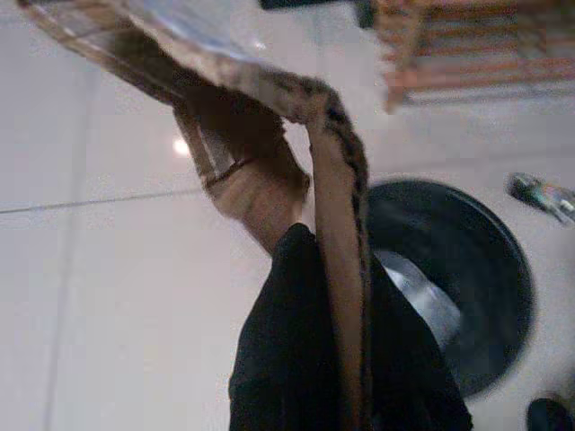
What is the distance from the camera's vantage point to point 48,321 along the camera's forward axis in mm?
677

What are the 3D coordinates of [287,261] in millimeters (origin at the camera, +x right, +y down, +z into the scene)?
(-1, 10, 76)

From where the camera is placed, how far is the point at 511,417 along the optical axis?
1.865 feet

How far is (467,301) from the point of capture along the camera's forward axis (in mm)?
491

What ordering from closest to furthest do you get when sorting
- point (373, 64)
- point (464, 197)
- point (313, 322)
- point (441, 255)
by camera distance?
point (313, 322) < point (464, 197) < point (441, 255) < point (373, 64)

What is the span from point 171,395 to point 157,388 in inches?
1.08

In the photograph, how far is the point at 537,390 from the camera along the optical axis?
22.64 inches

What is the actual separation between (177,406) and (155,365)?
79mm

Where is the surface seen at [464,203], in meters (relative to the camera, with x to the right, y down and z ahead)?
(0.203, -0.013, 0.418)

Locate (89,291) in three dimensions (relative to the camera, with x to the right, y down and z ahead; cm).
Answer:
(-38.2, 14.6, 68.9)

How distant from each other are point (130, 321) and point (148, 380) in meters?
0.11

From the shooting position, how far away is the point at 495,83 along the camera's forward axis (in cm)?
76.0

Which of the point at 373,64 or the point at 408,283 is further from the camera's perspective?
the point at 373,64

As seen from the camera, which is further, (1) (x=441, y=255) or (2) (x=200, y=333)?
(2) (x=200, y=333)

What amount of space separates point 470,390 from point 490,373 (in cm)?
2.7

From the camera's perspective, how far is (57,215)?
0.75 metres

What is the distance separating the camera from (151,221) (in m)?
0.72

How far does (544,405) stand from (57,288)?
870 mm

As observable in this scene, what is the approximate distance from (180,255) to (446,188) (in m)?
0.49

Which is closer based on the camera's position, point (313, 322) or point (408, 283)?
point (313, 322)

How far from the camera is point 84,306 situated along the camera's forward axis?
2.231ft

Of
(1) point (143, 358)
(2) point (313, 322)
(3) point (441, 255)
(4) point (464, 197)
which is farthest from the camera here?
(1) point (143, 358)

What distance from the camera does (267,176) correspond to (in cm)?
14.7
